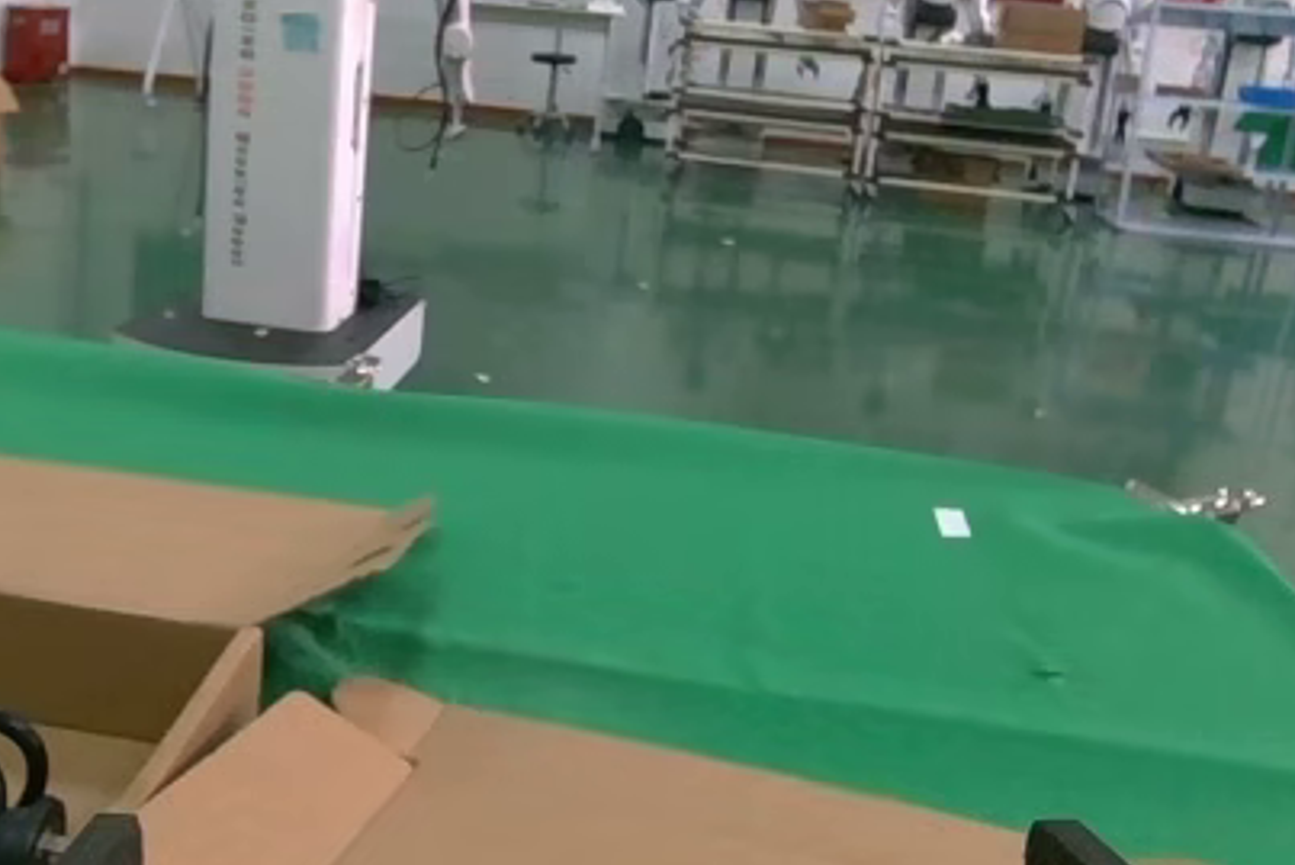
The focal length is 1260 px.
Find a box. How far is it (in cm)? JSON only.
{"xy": [1036, 27], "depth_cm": 595.4}
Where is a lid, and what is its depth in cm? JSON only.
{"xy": [149, 545], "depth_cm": 57.8}
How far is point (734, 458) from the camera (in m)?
0.767
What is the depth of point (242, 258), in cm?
263.9
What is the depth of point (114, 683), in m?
0.461
